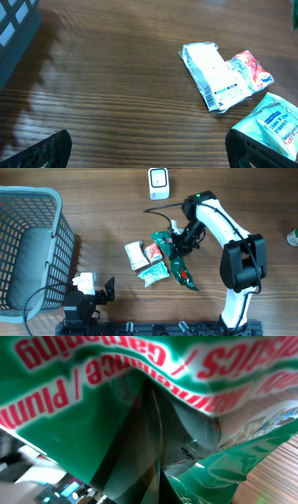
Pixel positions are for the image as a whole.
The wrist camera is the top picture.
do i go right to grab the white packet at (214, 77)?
yes

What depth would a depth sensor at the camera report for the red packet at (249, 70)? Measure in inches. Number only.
10

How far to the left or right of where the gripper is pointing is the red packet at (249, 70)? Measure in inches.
right 7

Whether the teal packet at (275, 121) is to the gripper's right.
yes

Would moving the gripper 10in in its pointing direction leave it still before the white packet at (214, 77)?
no

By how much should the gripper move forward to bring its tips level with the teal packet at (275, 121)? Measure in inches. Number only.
3

